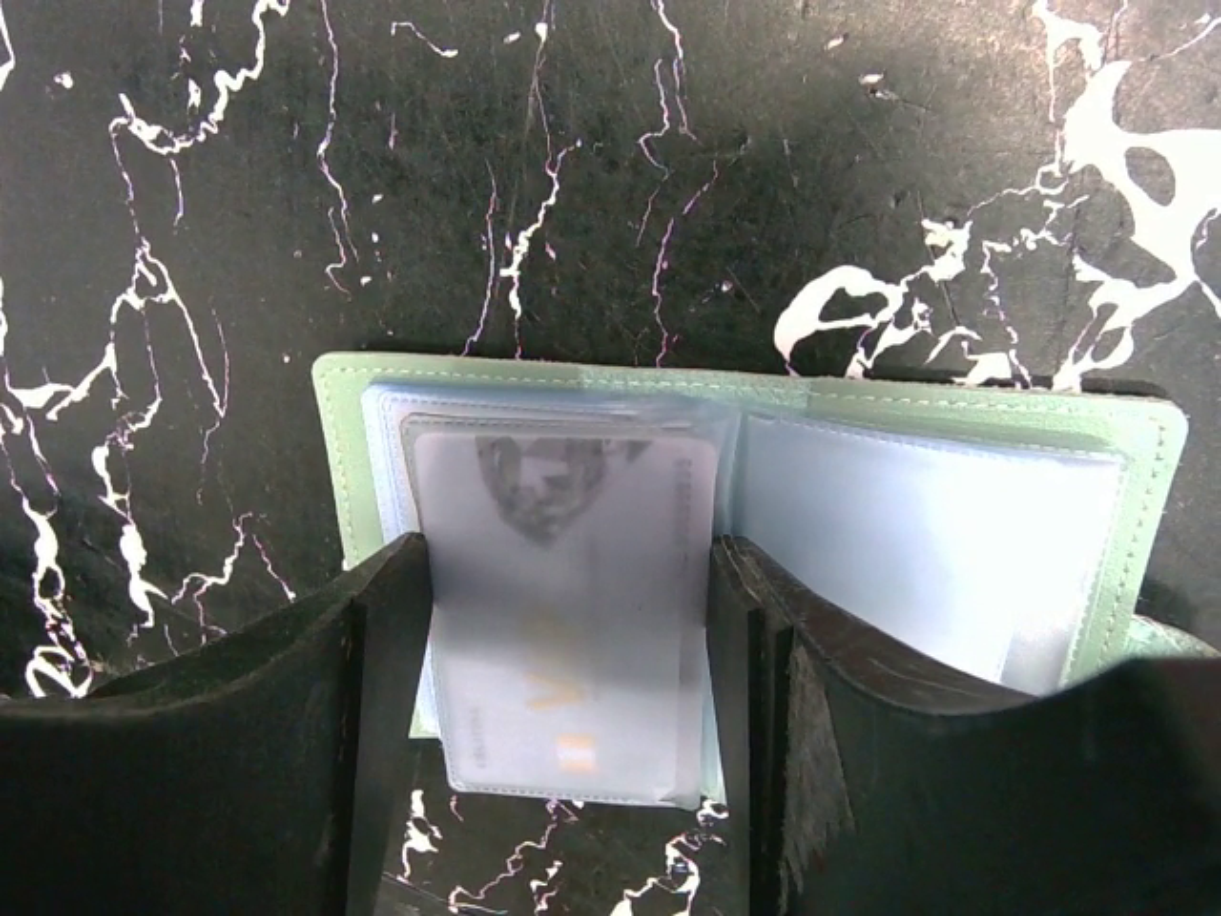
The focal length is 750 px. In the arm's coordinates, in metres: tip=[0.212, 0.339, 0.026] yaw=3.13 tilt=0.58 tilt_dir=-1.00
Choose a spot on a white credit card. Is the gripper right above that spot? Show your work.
White credit card: pixel (569, 539)
Going straight down, the gripper lands at: (571, 549)
Gap right in the picture ≈ 0.002 m
Gap up in the picture ≈ 0.007 m
Picture right, in the arm's axes = (cos(yaw), sin(yaw)) = (cos(3.13), sin(3.13)) = (-1.000, 0.012)
Picture up, in the arm's axes = (-sin(yaw), cos(yaw)) = (-0.012, -1.000)
Move = gap right × picture right + gap up × picture up = 0.002 × (-1.000, 0.012) + 0.007 × (-0.012, -1.000) = (-0.002, -0.007) m
Goal = tip + move = (0.212, 0.339) + (-0.002, -0.007) = (0.210, 0.332) m
Distance to move = √((-0.002)² + (-0.007)²) = 0.007 m
Lined up (within 0.02 m)? 0.007 < 0.02, so yes
